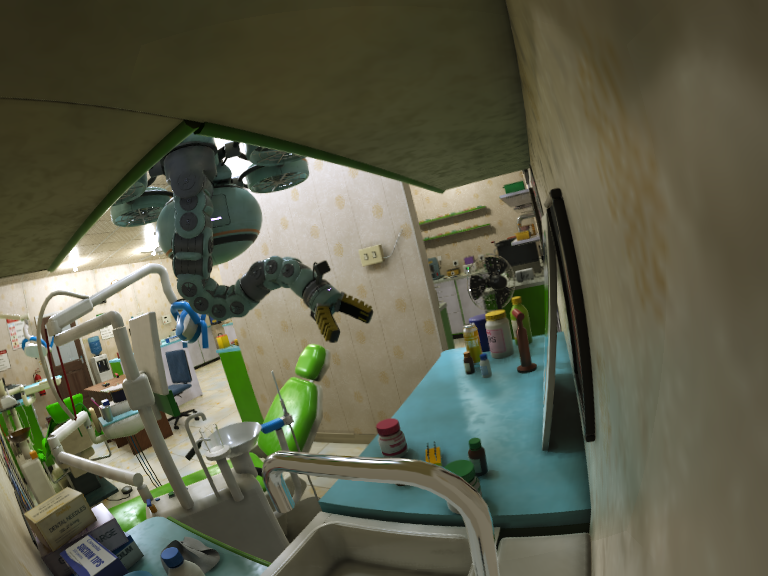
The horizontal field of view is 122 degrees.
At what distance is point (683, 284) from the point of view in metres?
0.066

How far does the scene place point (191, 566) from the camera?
404 mm

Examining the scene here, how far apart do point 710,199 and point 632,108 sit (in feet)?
0.133

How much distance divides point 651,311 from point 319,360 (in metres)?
1.758

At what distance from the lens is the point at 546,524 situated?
41.1cm

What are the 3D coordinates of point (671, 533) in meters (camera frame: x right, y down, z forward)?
(0.090, 0.077, 0.068)

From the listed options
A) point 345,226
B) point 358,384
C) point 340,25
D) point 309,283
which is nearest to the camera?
point 340,25

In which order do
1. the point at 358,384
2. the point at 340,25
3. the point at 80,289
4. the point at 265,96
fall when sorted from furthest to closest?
1. the point at 80,289
2. the point at 358,384
3. the point at 265,96
4. the point at 340,25

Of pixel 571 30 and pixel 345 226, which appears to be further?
pixel 345 226

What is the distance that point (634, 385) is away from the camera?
0.133m

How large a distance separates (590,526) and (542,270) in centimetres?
320.1

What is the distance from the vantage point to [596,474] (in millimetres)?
322

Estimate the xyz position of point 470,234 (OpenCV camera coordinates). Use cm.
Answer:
(129.4, -80.1, 523.3)

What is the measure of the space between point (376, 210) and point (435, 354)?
38.97 inches

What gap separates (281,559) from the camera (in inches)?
17.54

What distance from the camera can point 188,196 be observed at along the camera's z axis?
2.324ft

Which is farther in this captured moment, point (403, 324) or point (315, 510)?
point (403, 324)

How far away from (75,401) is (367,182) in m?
2.613

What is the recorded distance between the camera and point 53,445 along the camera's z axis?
1039 mm

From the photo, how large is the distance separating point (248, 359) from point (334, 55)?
3065 mm

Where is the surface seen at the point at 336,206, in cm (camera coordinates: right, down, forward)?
(-31.9, -54.7, 235.7)

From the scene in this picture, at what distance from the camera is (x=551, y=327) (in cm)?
52.9
